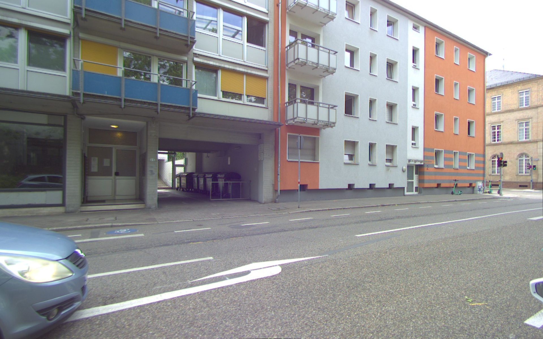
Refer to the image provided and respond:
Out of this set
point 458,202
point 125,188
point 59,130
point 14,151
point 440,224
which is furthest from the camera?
point 14,151

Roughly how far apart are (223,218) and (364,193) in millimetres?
11013

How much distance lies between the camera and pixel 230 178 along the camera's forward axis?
1522 centimetres

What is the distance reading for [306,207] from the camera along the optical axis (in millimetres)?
12099

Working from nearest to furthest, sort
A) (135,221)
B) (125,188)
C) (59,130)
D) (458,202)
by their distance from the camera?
1. (135,221)
2. (59,130)
3. (125,188)
4. (458,202)

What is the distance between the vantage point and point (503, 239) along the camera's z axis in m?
6.33

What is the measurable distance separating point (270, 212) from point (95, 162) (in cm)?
799

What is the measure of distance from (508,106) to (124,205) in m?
46.9

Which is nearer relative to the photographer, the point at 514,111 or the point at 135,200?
the point at 135,200

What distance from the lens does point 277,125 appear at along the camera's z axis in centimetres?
1383

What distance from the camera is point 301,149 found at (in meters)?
15.1

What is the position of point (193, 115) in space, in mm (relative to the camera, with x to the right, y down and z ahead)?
(-3264, -2169, 11268)

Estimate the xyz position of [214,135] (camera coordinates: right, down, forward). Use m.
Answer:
(-2.77, -1.61, 12.98)

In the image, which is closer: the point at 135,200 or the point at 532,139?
the point at 135,200

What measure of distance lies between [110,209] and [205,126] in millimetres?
5061

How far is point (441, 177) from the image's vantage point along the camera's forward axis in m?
22.0

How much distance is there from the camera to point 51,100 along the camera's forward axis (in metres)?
9.12

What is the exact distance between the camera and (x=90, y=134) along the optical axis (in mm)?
12103

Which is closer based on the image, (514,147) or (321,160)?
(321,160)

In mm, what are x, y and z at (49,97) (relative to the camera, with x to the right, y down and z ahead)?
(-7034, -2220, 8733)

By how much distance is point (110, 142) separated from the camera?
12.4m

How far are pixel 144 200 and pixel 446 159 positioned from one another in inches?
874

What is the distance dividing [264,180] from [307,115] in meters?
3.72
